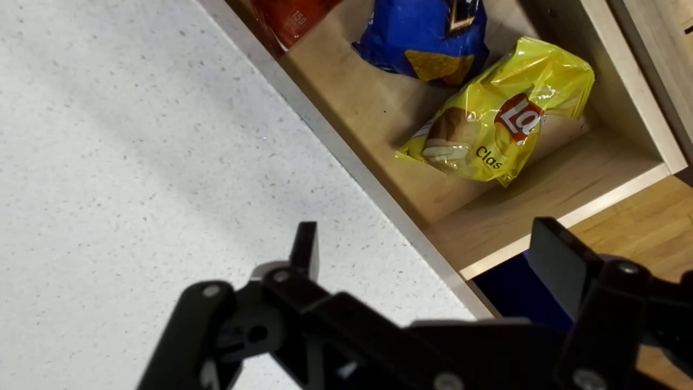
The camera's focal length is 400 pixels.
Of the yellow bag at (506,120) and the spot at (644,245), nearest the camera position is the yellow bag at (506,120).
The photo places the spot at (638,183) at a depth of 29.8 cm.
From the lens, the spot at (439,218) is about 41.9 cm away.
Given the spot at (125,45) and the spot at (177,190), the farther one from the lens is the spot at (177,190).
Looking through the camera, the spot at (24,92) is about 22.7 cm away.
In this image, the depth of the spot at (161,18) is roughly 20.3 cm.
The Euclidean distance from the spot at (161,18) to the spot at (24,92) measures 9.9 cm.
